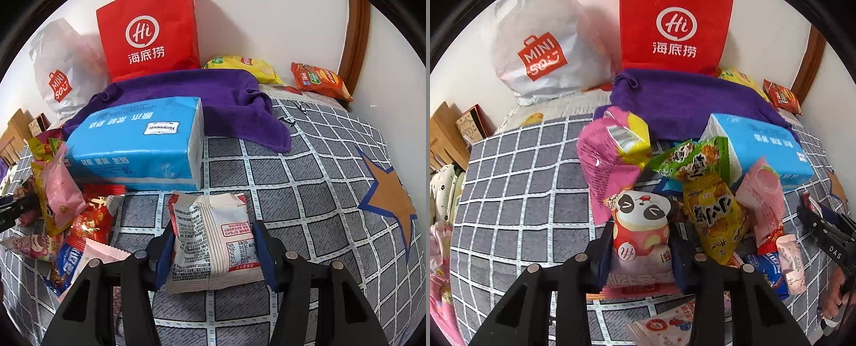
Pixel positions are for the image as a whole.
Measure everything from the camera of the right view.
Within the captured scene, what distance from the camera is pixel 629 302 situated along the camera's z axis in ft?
0.347

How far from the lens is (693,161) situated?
0.141 m

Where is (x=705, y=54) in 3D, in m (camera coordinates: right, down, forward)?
(0.144, -0.285, 0.253)

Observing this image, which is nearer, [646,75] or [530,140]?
[530,140]

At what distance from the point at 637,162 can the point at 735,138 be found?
0.326 ft

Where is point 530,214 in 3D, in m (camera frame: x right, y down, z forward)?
(-0.118, 0.032, 0.147)

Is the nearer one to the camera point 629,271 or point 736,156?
point 629,271

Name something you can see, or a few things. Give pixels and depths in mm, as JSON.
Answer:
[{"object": "blue tissue pack", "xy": [760, 148], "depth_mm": 130}]

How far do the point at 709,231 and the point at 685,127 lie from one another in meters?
0.125

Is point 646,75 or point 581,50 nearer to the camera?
point 581,50

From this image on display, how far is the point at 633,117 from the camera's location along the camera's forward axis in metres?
0.125

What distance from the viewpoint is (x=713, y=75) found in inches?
11.58

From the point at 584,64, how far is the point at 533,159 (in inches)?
8.43

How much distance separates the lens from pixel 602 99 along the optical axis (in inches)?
10.78

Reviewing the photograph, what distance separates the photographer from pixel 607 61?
279 millimetres

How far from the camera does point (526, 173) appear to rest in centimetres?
17.4

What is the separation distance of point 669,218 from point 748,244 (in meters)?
0.110

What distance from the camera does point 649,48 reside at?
0.826 feet
